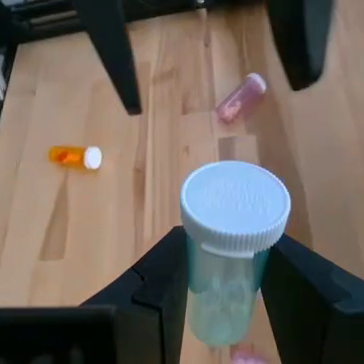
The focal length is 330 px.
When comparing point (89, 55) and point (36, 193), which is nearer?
point (36, 193)

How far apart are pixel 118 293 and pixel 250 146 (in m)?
0.33

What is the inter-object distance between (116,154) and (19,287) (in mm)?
187

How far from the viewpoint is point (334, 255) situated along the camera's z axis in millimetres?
307

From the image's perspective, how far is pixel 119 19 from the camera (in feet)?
0.28

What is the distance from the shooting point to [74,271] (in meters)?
0.36

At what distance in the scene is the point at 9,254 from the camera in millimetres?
392

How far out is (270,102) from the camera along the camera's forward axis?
38.6 centimetres

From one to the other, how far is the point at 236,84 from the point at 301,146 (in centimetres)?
11.6

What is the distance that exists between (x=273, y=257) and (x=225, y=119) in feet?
1.05

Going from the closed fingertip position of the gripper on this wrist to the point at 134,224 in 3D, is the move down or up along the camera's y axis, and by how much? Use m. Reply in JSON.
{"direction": "down", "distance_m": 0.028}

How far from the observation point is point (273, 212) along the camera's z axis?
0.262 ft

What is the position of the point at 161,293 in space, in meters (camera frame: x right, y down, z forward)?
(-0.004, 0.021, 0.063)

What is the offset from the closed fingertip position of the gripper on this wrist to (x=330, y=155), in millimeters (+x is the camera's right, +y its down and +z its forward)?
(144, -47, 236)

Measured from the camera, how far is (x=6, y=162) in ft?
1.47

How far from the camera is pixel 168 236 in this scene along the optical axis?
9.5cm

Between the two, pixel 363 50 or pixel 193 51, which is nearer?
pixel 363 50

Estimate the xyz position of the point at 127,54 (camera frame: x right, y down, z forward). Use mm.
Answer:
(-15, -34, 89)

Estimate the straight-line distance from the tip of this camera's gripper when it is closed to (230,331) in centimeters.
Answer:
3.2

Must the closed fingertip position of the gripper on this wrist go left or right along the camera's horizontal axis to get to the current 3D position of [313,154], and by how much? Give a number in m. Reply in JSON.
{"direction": "right", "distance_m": 0.127}

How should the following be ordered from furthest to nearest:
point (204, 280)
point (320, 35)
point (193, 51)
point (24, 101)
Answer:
point (24, 101) > point (193, 51) > point (204, 280) > point (320, 35)

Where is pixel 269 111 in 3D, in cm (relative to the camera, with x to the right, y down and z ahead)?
(10.3, -8.3, 38.2)

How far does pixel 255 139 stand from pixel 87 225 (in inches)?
8.52

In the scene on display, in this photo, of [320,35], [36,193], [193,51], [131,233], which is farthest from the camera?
[193,51]

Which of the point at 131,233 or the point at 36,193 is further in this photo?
the point at 36,193

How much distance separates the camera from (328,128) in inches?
14.03

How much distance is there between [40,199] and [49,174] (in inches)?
1.36
